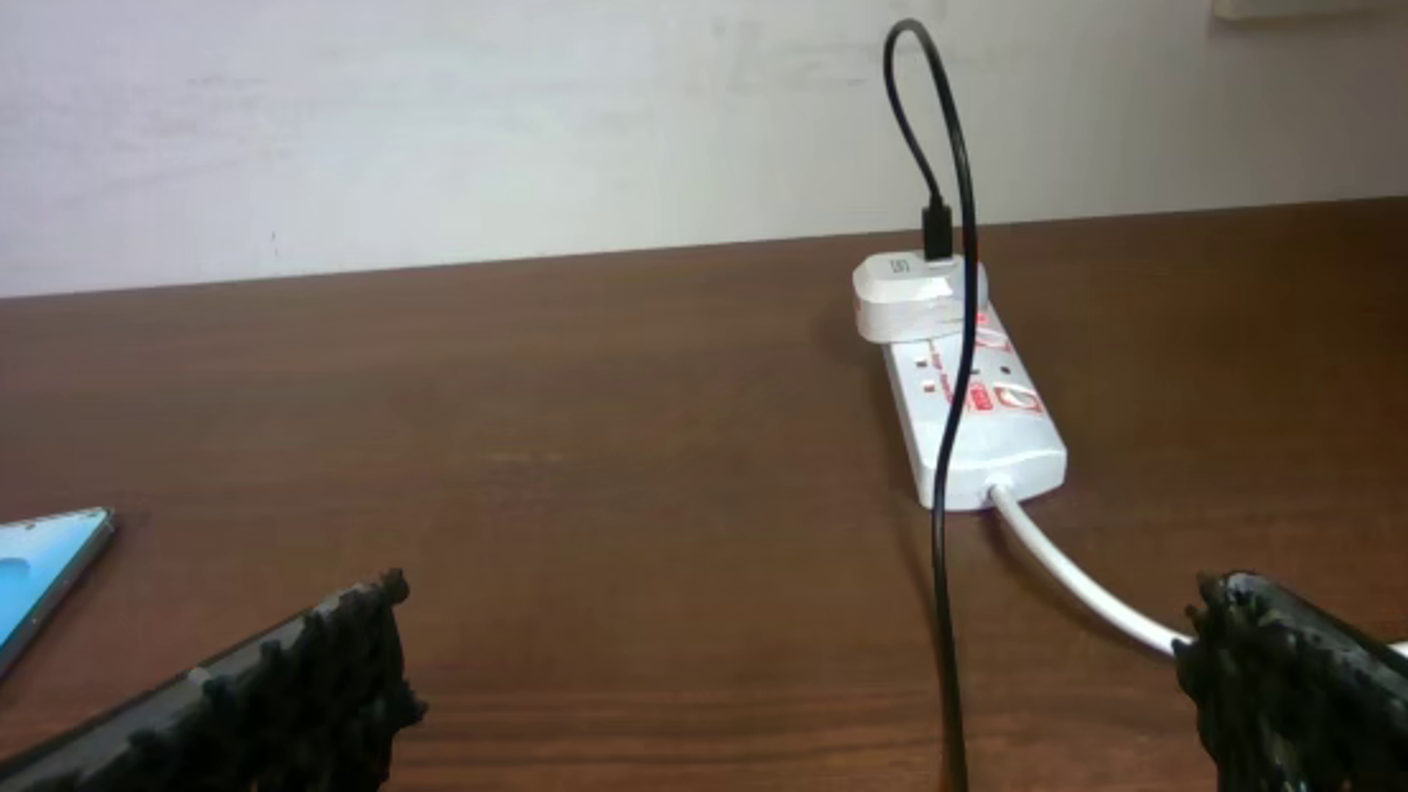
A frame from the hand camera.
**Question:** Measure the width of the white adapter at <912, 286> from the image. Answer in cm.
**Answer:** 5.4

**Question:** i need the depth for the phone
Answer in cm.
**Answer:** 35.7

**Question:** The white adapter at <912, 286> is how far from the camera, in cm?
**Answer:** 42.3

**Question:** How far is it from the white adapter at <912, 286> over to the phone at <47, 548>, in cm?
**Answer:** 40.8

